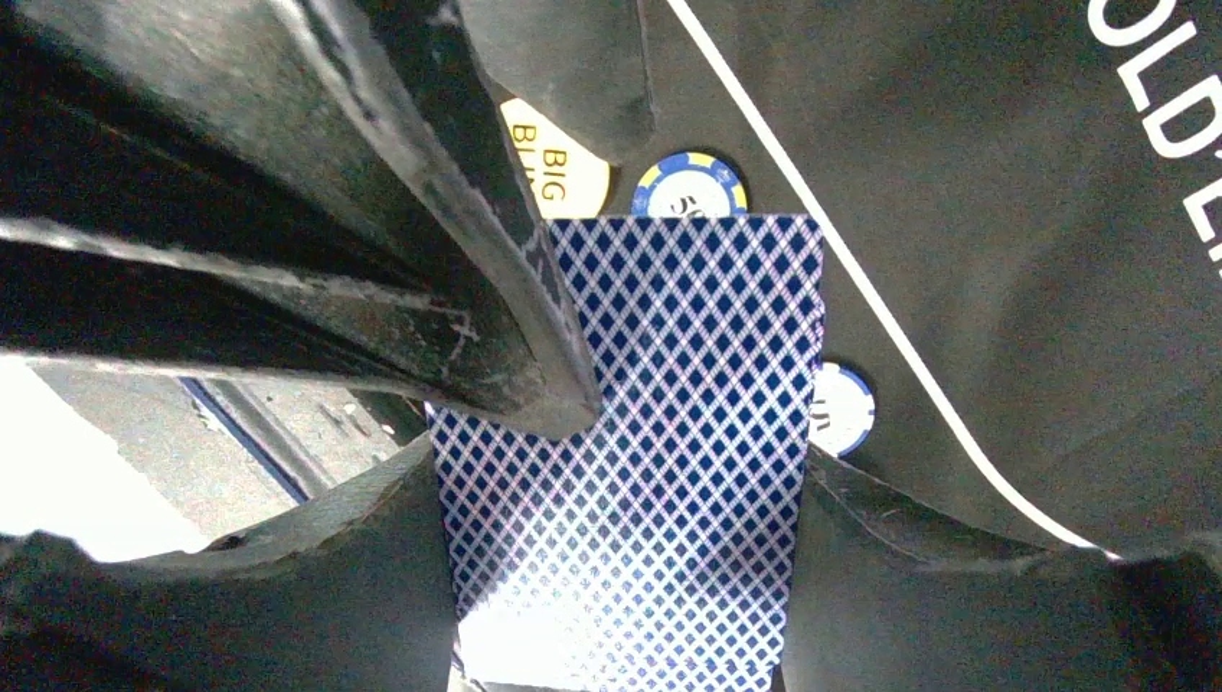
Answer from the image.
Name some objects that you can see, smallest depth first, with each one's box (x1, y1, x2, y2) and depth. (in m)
1. blue poker chip: [631, 151, 748, 218]; 0.214 m
2. blue poker chip: [810, 362, 876, 457]; 0.232 m

